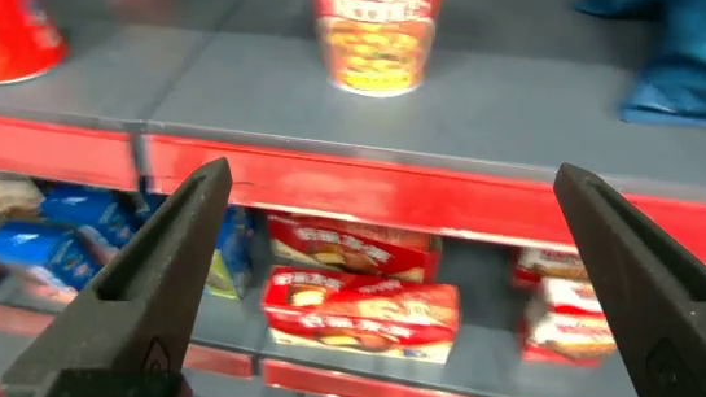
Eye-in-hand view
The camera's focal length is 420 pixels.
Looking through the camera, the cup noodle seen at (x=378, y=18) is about 26 centimeters away.
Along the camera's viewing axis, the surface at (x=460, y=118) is 29 centimeters out.
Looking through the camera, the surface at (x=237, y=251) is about 63 centimeters away.
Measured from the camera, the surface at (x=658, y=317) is 8 centimeters away.
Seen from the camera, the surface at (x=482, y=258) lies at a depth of 68 centimeters.
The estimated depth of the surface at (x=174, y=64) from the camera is 33 centimeters.
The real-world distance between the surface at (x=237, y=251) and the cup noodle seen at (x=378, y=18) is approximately 45 centimeters.
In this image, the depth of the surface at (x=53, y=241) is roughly 59 centimeters.
